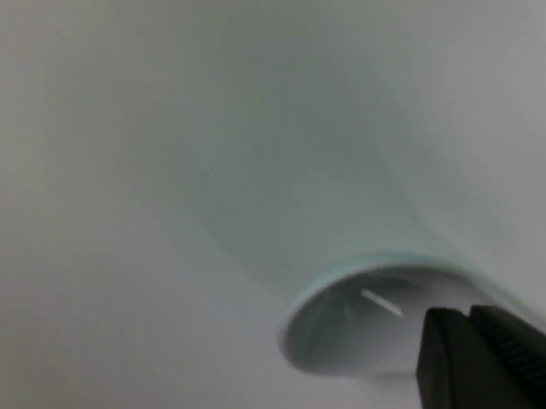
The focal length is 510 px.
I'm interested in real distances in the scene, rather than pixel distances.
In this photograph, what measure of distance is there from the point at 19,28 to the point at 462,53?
0.340 ft

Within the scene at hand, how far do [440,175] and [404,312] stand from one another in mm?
39

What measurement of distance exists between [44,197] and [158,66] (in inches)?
1.99

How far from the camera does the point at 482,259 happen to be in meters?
0.13

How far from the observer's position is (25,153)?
138 mm

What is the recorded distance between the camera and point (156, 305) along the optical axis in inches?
5.93

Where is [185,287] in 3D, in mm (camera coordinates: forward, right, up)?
(147, -25, -24)

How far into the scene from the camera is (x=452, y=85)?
117mm

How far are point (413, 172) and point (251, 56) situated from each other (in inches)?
1.87

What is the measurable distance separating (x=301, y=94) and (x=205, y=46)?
2.5cm

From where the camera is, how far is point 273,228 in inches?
5.35

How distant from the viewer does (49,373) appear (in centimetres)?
16.7

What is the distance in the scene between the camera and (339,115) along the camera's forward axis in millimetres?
123

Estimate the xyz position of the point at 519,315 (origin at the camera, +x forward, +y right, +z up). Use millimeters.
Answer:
(135, 64, -29)

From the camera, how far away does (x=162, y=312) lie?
0.496ft

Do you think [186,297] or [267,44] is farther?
[186,297]

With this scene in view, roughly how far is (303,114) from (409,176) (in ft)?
0.10

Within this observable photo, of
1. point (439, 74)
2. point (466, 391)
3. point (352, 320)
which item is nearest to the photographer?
point (466, 391)

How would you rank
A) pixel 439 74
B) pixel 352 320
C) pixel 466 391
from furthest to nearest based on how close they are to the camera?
1. pixel 352 320
2. pixel 439 74
3. pixel 466 391

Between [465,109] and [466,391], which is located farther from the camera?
[465,109]

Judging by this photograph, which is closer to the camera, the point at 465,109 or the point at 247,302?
the point at 465,109

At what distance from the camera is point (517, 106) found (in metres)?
0.12

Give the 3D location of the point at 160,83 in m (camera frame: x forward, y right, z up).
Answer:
(0.126, -0.027, 0.029)
